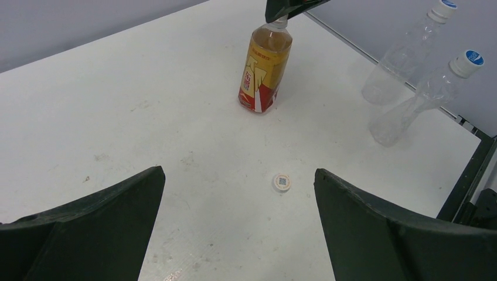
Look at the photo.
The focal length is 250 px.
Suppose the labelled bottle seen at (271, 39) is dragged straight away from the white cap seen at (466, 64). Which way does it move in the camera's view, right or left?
Left.
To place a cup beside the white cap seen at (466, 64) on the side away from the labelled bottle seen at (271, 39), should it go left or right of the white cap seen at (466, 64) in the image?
Right.
